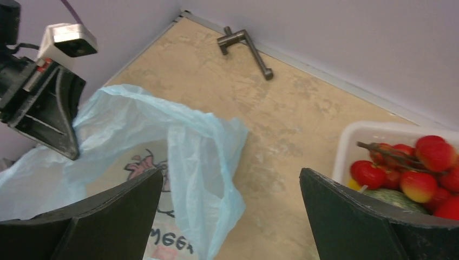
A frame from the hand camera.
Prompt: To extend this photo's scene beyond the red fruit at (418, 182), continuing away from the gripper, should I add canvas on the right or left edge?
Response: right

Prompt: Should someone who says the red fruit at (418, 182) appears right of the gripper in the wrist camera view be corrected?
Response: no

